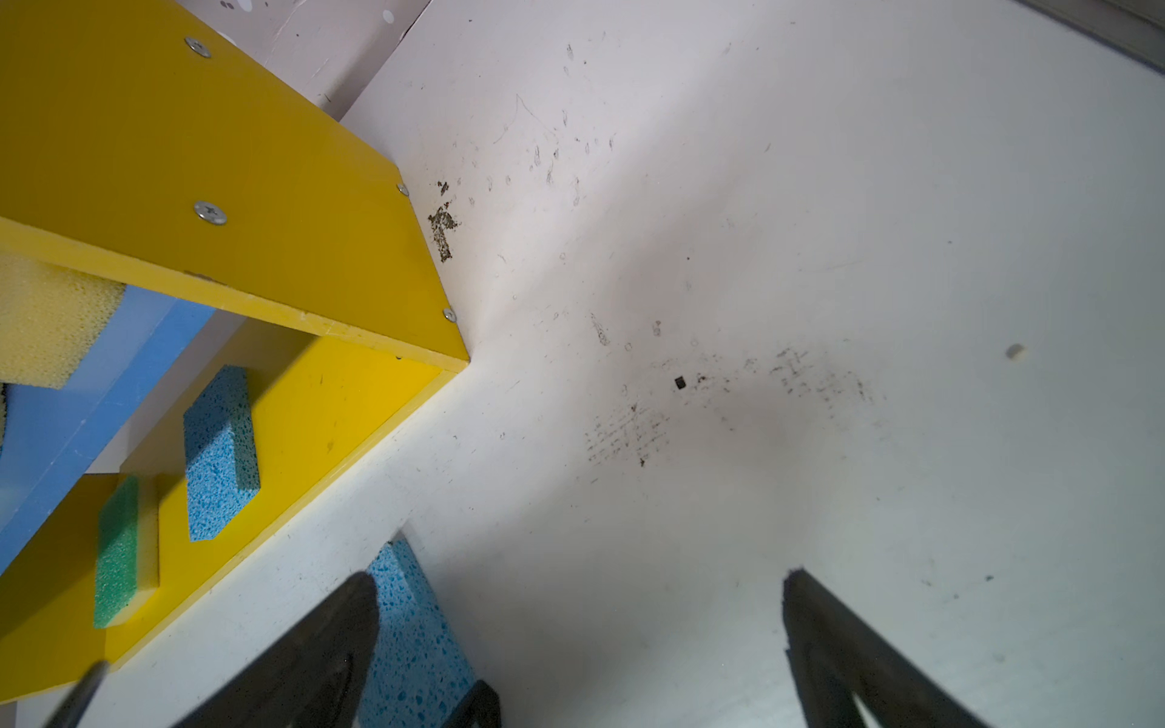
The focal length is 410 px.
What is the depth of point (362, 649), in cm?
8.8
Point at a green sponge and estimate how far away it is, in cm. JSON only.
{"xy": [127, 522], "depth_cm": 39.2}
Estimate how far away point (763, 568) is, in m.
0.171
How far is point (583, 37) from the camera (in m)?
0.281
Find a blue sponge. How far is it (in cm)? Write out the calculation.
Position in the image: (216, 420)
Opposite edges: (217, 373), (225, 526)
Span in the image = √((225 - 217)² + (526 - 373)²) = 153 px
Real span ≈ 12.7 cm
Distance = focal length · real span / span in the image = 410 · 12.7 / 153 = 34.0 cm
